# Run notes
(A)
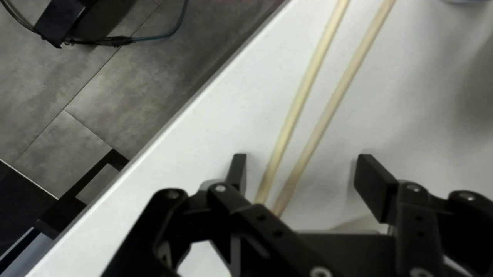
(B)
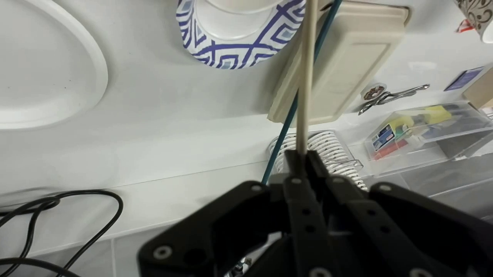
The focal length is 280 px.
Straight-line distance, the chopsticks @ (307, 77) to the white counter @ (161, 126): 37.9 centimeters.
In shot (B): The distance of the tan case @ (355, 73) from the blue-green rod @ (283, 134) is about 13.8 centimeters.
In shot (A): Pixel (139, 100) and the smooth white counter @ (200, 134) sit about 90.8 centimeters from each other.
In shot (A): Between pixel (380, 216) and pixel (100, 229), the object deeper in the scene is pixel (100, 229).
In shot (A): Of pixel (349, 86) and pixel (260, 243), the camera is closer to pixel (260, 243).
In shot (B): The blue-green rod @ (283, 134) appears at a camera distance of 39.0 centimeters.
